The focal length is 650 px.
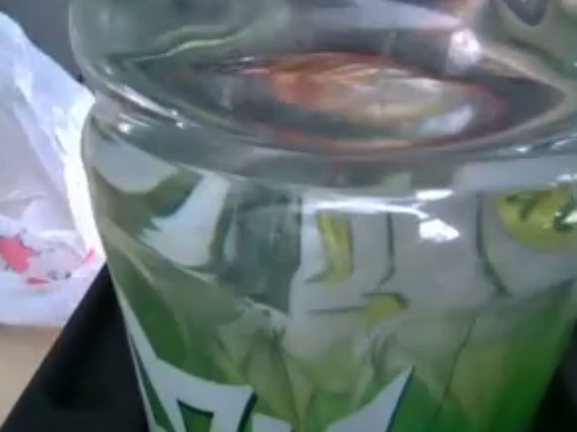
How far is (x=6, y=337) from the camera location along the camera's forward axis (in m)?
0.487

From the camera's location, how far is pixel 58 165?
614mm

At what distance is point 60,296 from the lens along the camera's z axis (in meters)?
0.492

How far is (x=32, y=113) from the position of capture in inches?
23.43
